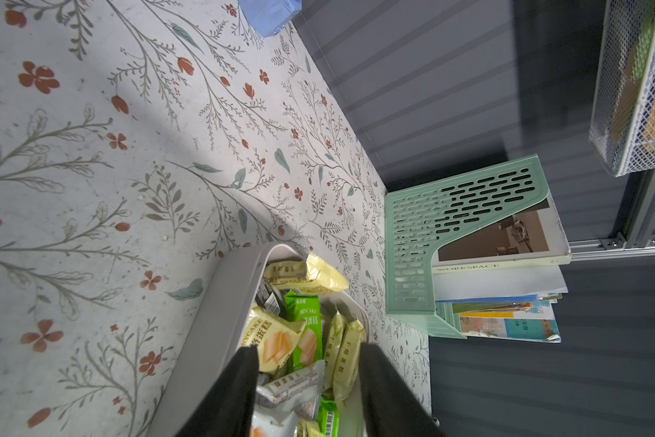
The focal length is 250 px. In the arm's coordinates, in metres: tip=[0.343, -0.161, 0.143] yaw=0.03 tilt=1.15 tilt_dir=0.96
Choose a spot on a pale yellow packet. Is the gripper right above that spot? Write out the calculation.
Pale yellow packet: at (270, 333)
Where the gripper would land: (155, 339)
Offset right in the picture: about 0.071 m
Offset up in the picture: about 0.002 m
Picture right, in the arm's axes = (cos(yaw), sin(yaw)) = (cos(0.03), sin(0.03)) = (1.000, 0.030)
Picture up, in the arm's axes = (-sin(yaw), cos(yaw)) = (-0.030, 1.000)
Move = offset right * picture right + offset up * picture up = 0.071 * (1.000, 0.030) + 0.002 * (-0.030, 1.000) = (0.071, 0.004) m
Target = tip + move = (0.343, -0.161) + (0.071, 0.004) = (0.414, -0.157) m
Length of the move = sqrt(0.071^2 + 0.004^2) = 0.071 m
Lined up (within 0.02 m)? 0.071 >= 0.02, so no
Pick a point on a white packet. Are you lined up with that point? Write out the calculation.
White packet: at (292, 393)
Where the gripper would land: (155, 339)
Offset right in the picture: about 0.096 m
Offset up in the picture: about -0.042 m
Picture right, in the arm's axes = (cos(yaw), sin(yaw)) = (cos(0.03), sin(0.03)) = (1.000, 0.030)
Picture up, in the arm's axes = (-sin(yaw), cos(yaw)) = (-0.030, 1.000)
Move = offset right * picture right + offset up * picture up = 0.096 * (1.000, 0.030) + (-0.042) * (-0.030, 1.000) = (0.097, -0.039) m
Target = tip + move = (0.343, -0.161) + (0.097, -0.039) = (0.440, -0.200) m
Length of the move = sqrt(0.097^2 + (-0.039)^2) = 0.105 m
Lined up (within 0.02 m)? 0.105 >= 0.02, so no
